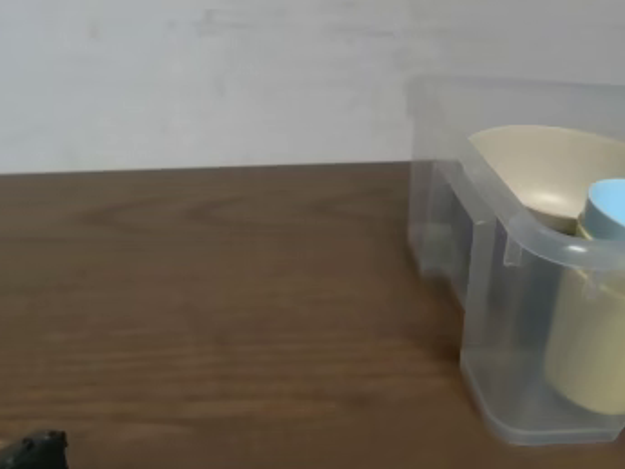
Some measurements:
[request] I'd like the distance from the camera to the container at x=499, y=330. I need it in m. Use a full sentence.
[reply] The container at x=499, y=330 appears at a camera distance of 0.301m.
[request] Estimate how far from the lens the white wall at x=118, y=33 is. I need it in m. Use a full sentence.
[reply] The white wall at x=118, y=33 has a depth from the camera of 0.535m.
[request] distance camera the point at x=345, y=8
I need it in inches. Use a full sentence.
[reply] In camera coordinates, the point at x=345, y=8 has a depth of 22.1in.
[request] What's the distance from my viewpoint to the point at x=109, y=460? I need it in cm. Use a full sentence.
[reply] Measured from the camera, the point at x=109, y=460 is 29.2cm away.
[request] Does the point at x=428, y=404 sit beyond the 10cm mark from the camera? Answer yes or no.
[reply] yes
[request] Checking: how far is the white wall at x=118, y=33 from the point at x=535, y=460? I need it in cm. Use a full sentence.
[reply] The Euclidean distance from the white wall at x=118, y=33 to the point at x=535, y=460 measures 47.7cm.
